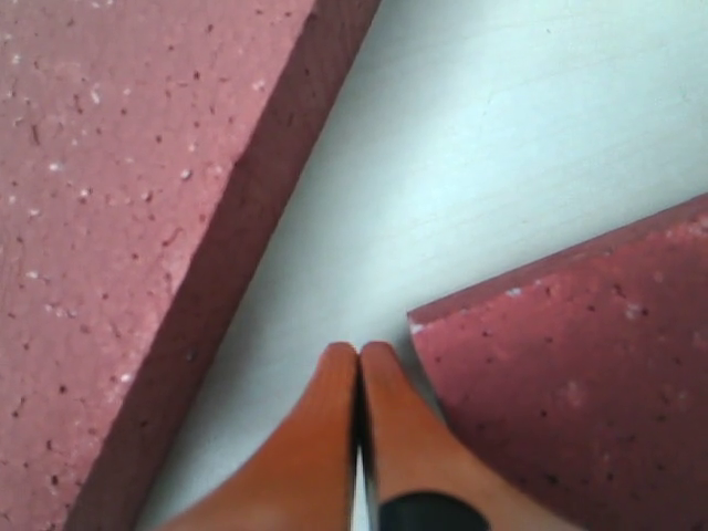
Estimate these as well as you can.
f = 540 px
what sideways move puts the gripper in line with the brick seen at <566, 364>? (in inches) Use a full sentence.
Seen from the wrist camera, the brick seen at <566, 364> is offset from the fingertips by 1.5 inches right.

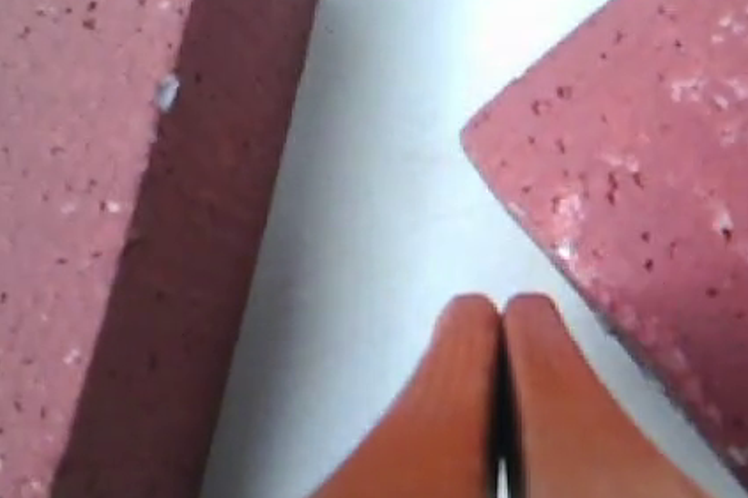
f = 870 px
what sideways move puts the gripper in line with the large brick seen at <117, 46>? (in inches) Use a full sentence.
Seen from the wrist camera, the large brick seen at <117, 46> is offset from the fingertips by 2.3 inches left.

